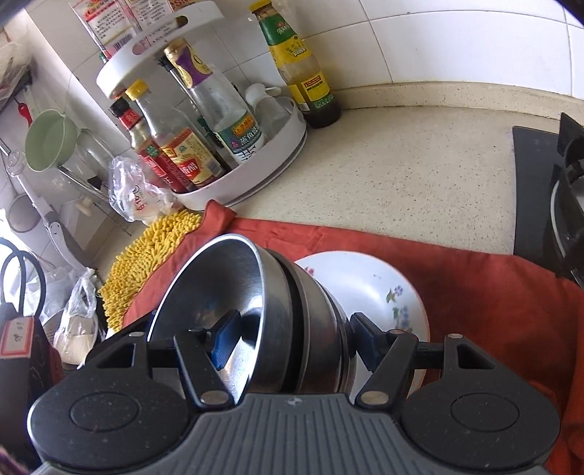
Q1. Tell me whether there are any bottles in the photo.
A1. Yes, there are several bottles in the photo.

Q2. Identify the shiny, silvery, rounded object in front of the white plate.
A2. It is a metal cup or bowl-like container with a wide opening.

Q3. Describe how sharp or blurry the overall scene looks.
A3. The scene looks fairly sharp, with most objects clearly defined.

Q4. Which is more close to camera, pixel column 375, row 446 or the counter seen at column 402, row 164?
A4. Pixel column 375, row 446

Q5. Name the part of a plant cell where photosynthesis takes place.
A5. The chloroplast

